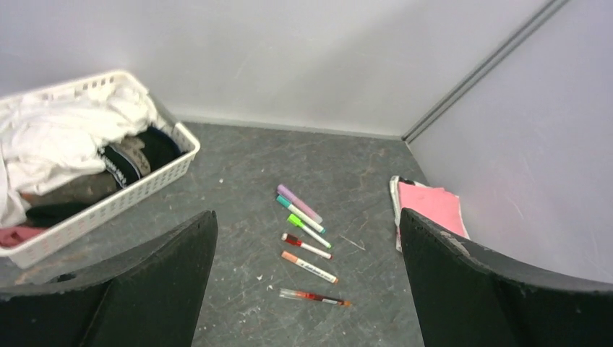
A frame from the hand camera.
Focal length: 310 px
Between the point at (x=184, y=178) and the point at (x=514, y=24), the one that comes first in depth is the point at (x=184, y=178).
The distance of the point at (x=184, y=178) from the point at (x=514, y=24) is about 839 millimeters.
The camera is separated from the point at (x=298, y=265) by 595 millimeters.
